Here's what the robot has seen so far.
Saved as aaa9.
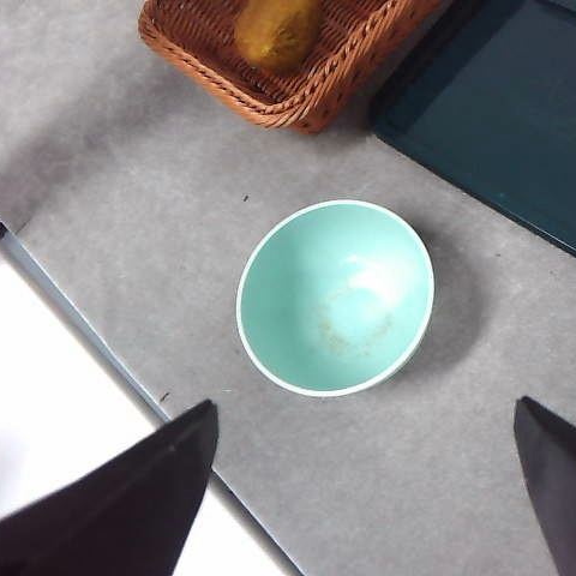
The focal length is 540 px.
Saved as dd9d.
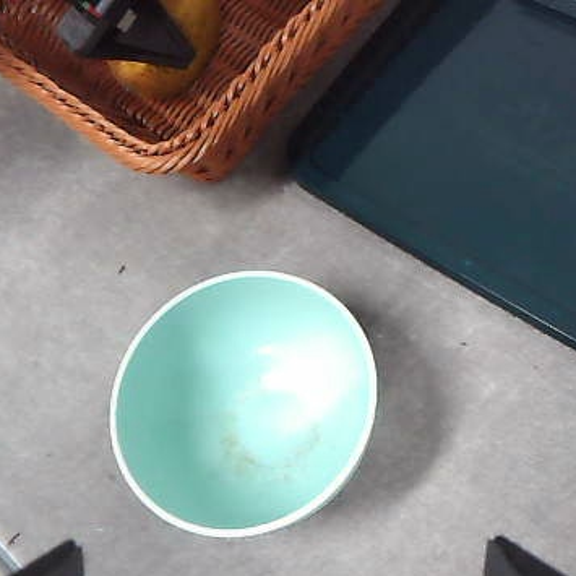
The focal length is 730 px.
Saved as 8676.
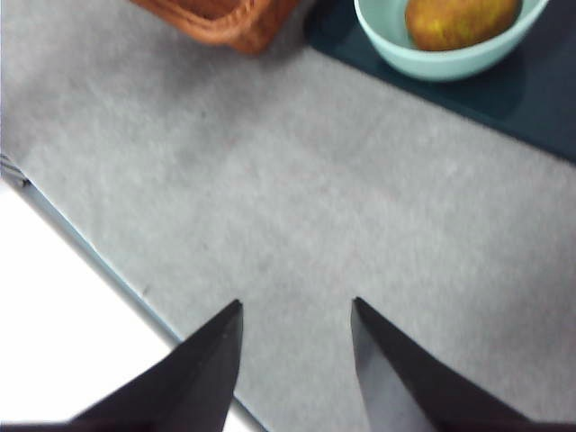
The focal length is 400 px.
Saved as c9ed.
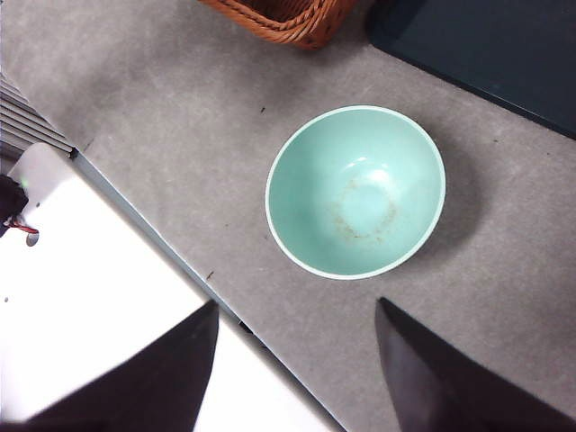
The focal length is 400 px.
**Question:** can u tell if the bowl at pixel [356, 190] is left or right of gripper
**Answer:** Right.

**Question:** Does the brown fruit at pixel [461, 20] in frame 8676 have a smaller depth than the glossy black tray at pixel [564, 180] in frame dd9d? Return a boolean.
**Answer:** True

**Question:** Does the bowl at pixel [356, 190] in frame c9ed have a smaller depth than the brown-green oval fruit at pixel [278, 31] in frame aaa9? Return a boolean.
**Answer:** True

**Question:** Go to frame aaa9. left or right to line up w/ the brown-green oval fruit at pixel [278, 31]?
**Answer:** Left.

